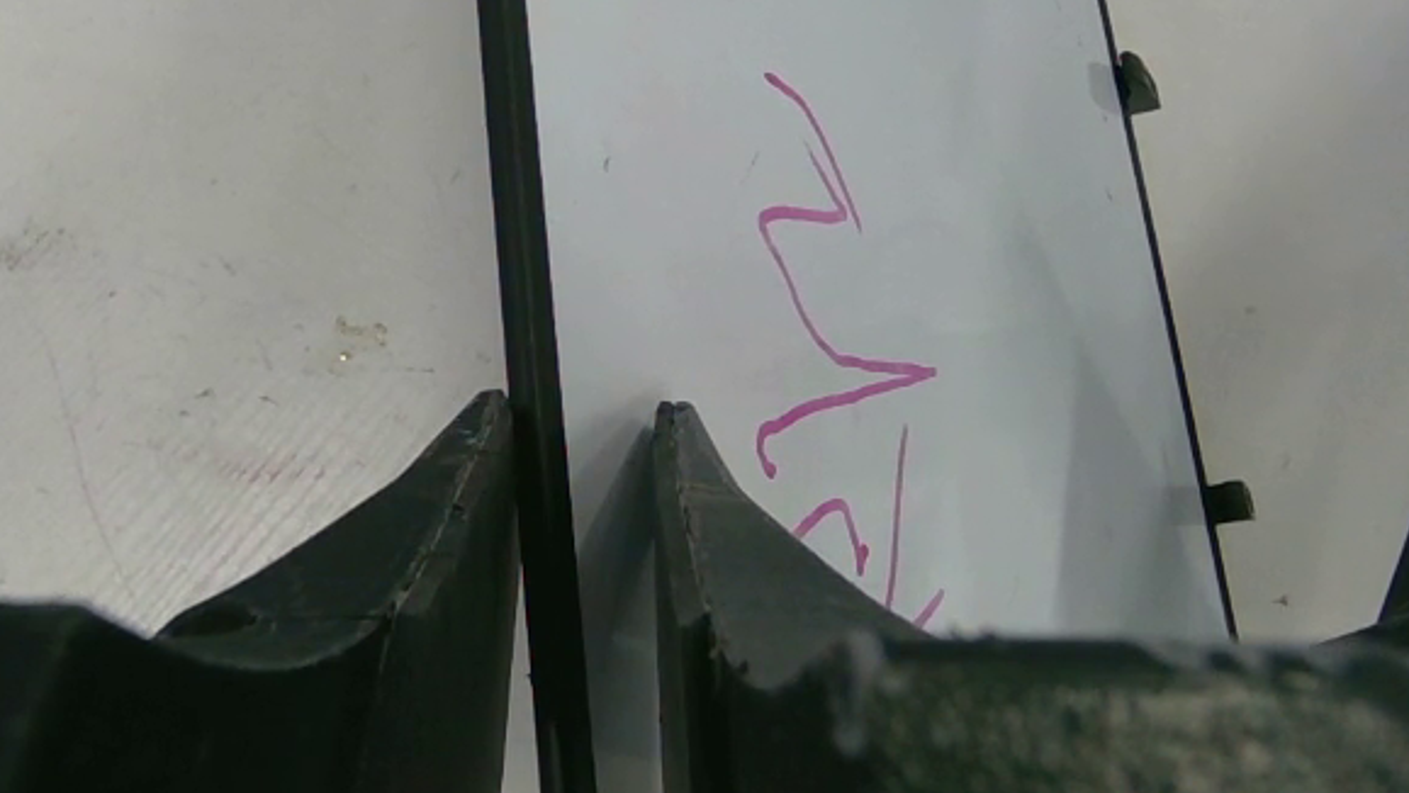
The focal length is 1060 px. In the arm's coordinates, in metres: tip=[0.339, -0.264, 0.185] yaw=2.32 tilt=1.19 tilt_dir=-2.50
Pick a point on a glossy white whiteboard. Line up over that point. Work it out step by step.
Glossy white whiteboard: at (852, 246)
Spot straight below the gripper: (585, 422)
Offset right in the image ≈ 0.059 m
Offset up in the image ≈ 0.042 m
Image right, in the arm's axes = (cos(yaw), sin(yaw)) = (cos(2.32), sin(2.32)) = (-0.681, 0.732)
Image up, in the arm's axes = (-sin(yaw), cos(yaw)) = (-0.732, -0.681)
Move = offset right · image right + offset up · image up = 0.059 · (-0.681, 0.732) + 0.042 · (-0.732, -0.681) = (-0.071, 0.015) m
New position = tip + move = (0.339, -0.264) + (-0.071, 0.015) = (0.268, -0.249) m
Length of the move = √((-0.071)² + 0.015²) = 0.073 m
Lined up before the move (within 0.02 m)? 0.073 ≥ 0.02, so no
